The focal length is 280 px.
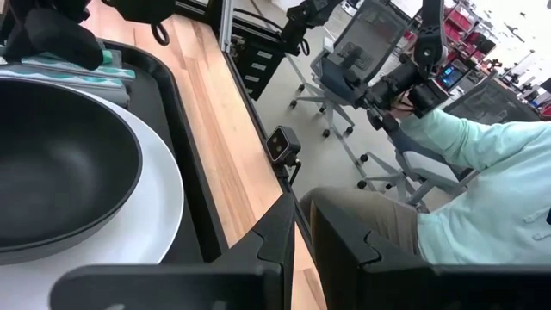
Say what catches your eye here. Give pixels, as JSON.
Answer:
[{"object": "pale green sleeve", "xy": [473, 144]}]

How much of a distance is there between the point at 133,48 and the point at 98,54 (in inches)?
6.48

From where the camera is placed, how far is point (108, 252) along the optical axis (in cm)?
25.0

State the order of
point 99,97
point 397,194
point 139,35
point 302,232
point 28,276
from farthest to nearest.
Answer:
1. point 397,194
2. point 139,35
3. point 302,232
4. point 99,97
5. point 28,276

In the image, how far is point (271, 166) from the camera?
45.4cm

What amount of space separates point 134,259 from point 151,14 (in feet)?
0.83

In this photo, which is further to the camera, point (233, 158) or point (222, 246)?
point (233, 158)

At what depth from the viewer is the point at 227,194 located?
37.1 centimetres

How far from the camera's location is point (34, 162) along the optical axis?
27.3 cm

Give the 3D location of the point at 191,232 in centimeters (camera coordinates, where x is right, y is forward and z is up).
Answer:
(-9.6, 31.0, -8.4)

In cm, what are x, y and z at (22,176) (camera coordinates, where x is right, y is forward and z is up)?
(-24.0, 26.0, -1.7)

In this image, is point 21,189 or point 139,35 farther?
point 139,35

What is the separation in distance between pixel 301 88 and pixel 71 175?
2945mm

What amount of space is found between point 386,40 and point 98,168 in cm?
279.5

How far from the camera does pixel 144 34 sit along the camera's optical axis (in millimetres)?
516

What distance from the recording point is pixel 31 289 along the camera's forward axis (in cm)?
21.2

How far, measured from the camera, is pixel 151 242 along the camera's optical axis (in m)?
0.26

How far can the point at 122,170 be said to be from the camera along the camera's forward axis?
0.897ft
